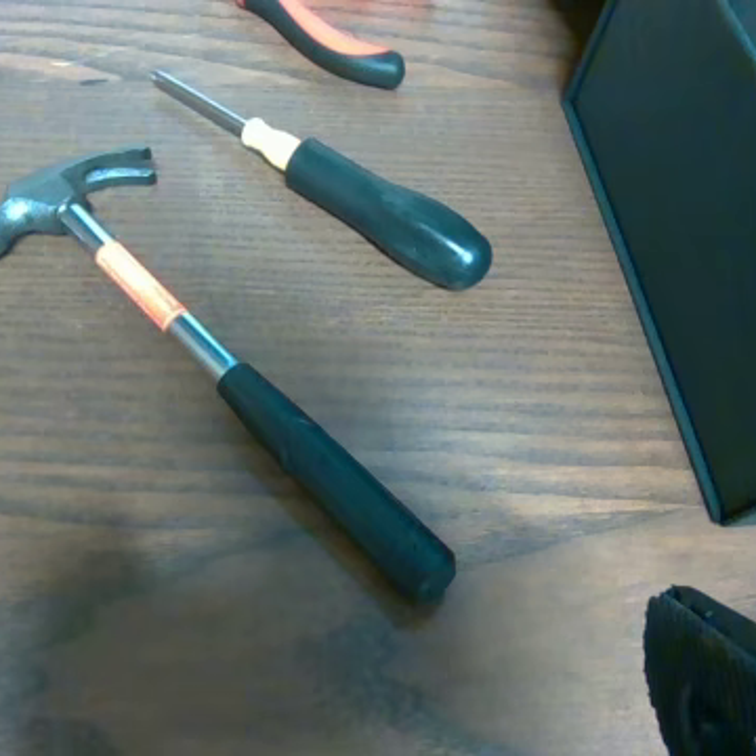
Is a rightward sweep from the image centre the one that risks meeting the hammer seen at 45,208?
no
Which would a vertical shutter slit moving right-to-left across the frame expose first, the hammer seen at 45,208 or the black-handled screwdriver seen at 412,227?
the black-handled screwdriver
